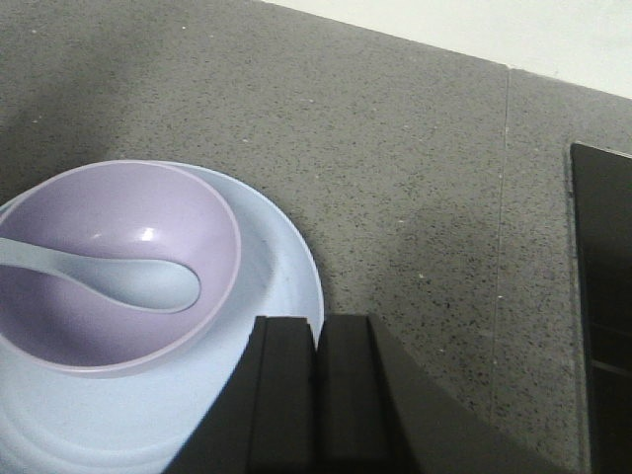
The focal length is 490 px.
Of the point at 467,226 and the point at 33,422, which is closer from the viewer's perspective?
the point at 33,422

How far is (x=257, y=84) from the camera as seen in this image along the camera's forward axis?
459 millimetres

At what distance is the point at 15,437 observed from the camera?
0.249 metres

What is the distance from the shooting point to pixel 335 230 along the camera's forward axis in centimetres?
36.4

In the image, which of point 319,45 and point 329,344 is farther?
point 319,45

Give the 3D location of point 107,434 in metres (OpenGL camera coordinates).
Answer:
(-0.110, -0.112, -0.257)

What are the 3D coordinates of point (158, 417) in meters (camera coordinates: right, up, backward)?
(-0.085, -0.106, -0.265)

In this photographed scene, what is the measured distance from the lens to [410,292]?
0.339 m

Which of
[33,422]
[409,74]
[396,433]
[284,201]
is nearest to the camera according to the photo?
[396,433]

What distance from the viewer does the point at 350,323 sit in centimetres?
11.3

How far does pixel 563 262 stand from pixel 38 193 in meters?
0.362

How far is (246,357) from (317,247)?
0.257 metres

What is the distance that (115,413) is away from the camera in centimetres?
26.4

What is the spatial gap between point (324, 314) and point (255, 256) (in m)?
0.060

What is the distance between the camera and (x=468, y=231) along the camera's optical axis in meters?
0.380

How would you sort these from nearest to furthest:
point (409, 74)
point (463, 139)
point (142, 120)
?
point (142, 120) → point (463, 139) → point (409, 74)

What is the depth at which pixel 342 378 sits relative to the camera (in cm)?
9.3

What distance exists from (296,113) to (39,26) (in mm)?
267

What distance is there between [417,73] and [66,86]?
1.082ft

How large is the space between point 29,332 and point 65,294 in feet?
0.145

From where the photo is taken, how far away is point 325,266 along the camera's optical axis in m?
0.343

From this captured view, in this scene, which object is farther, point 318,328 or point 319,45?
point 319,45

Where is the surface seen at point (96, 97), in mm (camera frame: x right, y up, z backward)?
(-189, 106, -422)
